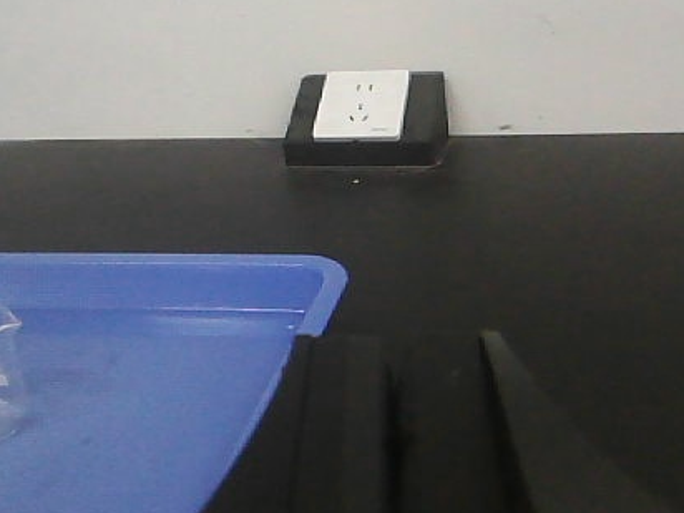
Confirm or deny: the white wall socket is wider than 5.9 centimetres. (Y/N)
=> Y.
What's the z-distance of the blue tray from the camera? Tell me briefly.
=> Around 48.4 centimetres.
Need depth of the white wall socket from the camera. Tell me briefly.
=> Approximately 79.3 centimetres.
